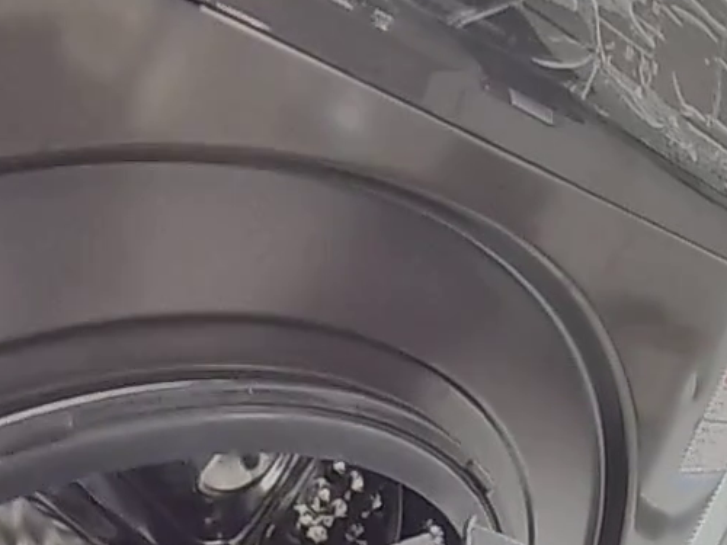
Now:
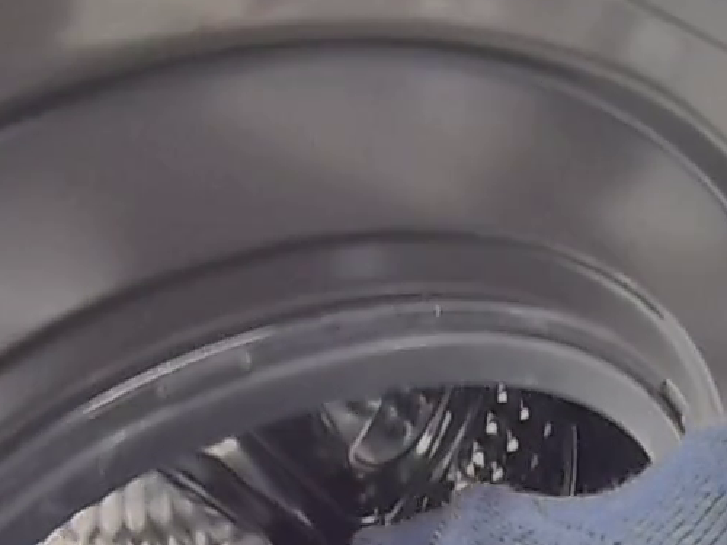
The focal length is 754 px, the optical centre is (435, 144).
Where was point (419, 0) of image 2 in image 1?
[251, 121]
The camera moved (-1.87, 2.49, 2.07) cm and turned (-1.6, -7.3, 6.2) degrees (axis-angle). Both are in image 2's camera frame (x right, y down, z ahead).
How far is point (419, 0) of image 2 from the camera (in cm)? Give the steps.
In image 1: (251, 121)
Lens distortion: small
Corrected for the turn = (251, 121) rotated by (1.6, 7.3, -6.2) degrees = (347, 115)
Shift in y = 115 - 0 = 115 px
Pixels from centre = 115 - 144 = -29 px
Depth = (focal length * move down - pixels from centre * move ahead) / shift = (754 * 2.49 - (-29) * 2.07) / 115 = (1877.46 - (-60.03)) / 115 = 1937.49 / 115 = 16.8 cm
